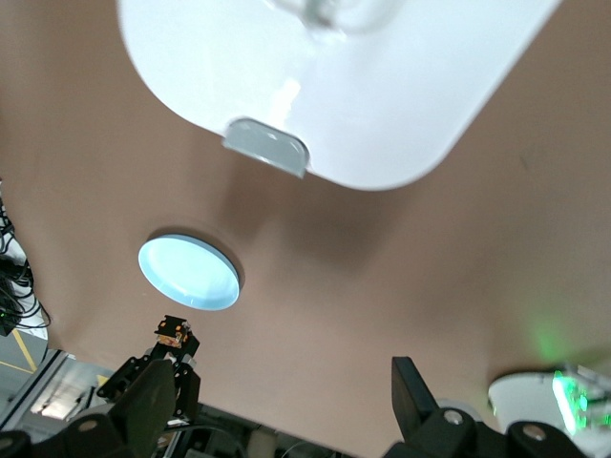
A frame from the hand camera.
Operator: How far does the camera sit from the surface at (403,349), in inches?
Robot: About 27.1 in from the camera.
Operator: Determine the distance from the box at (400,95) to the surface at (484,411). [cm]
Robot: It comes to 79.0 cm.
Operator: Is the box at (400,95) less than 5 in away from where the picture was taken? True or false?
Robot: False
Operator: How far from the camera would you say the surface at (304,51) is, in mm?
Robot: The surface at (304,51) sits about 228 mm away.
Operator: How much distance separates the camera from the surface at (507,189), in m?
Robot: 0.428 m.
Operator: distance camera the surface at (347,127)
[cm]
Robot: I'd say 25.4 cm.
